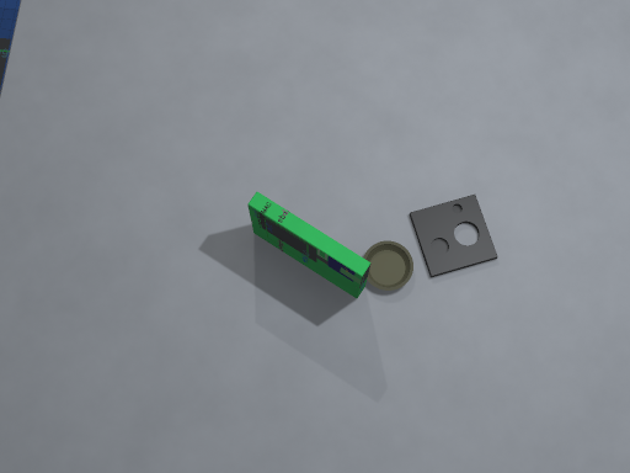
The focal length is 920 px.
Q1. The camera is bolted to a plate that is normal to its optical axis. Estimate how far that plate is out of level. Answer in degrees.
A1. 16

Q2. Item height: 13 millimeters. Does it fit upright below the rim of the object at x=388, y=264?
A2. No

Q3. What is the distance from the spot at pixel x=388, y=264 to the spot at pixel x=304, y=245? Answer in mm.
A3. 125

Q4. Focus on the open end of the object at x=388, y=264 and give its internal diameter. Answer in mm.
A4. 50

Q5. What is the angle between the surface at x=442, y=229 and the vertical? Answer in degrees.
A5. 90

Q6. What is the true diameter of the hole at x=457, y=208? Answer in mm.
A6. 12

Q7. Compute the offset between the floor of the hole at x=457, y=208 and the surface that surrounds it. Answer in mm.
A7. 6

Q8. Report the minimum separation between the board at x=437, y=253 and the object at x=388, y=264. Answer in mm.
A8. 16

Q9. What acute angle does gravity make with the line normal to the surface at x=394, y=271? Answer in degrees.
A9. 0

